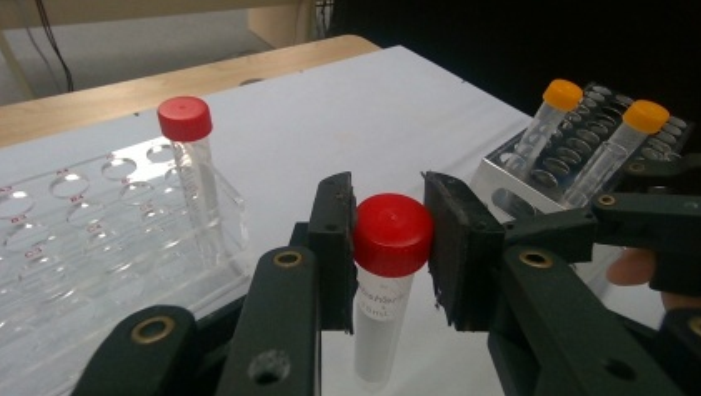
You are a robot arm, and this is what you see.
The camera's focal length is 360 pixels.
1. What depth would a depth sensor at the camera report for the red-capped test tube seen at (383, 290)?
3.8 inches.
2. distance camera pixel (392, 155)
14.4 inches.
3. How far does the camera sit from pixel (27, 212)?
6.8 inches.
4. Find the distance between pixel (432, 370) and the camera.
8.6 inches.
